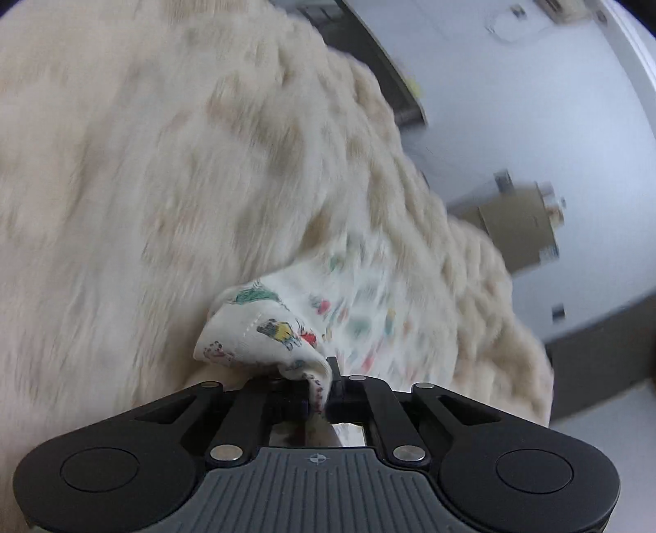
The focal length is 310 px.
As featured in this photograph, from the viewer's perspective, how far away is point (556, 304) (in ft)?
4.970

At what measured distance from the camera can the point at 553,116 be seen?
45.88 inches

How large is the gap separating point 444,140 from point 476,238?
3.563 feet

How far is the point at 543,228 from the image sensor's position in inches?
43.94

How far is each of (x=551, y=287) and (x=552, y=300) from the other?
3.54 inches

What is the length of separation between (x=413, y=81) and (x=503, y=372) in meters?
1.641

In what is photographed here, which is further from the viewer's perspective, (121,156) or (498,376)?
(498,376)

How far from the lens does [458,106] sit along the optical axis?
138.3 cm

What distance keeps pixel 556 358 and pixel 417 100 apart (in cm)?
181.1

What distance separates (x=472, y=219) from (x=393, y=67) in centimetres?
80.6

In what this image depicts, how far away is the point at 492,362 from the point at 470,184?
4.325 feet

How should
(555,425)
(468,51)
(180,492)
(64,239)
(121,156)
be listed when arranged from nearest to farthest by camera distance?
(180,492), (64,239), (121,156), (468,51), (555,425)

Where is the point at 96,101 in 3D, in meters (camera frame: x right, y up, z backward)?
(-0.096, 0.082, -0.088)

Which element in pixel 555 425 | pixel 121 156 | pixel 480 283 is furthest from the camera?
pixel 555 425

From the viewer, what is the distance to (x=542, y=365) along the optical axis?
21.23 inches

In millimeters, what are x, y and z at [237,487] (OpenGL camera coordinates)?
(-16, -39, -51)

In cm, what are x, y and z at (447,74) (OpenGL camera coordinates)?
(75.2, 124.5, -132.9)

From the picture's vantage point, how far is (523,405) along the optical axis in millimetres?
479

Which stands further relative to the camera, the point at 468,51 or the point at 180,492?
the point at 468,51

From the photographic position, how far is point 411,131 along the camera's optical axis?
1.532 metres

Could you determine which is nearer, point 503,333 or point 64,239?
point 64,239

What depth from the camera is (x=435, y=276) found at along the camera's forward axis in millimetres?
442

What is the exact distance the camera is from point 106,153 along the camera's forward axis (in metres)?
0.092
